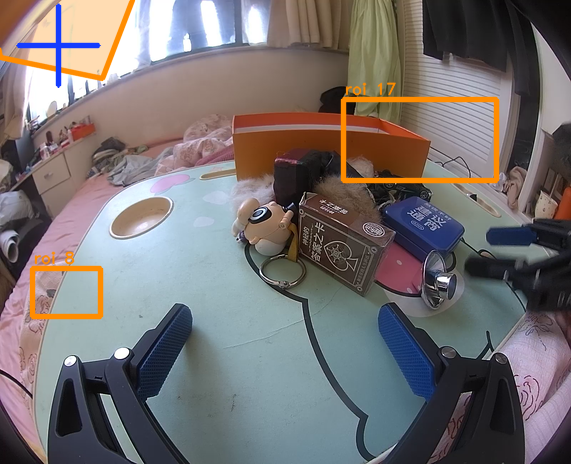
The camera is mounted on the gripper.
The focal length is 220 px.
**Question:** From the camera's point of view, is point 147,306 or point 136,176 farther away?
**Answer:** point 136,176

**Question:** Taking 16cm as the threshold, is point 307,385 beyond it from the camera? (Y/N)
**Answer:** N.

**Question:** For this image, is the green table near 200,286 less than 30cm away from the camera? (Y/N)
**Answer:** Y.

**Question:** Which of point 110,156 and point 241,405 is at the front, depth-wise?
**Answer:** point 241,405

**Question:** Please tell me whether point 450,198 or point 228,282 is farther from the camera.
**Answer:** point 450,198

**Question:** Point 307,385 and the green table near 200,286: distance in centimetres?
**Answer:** 8.8

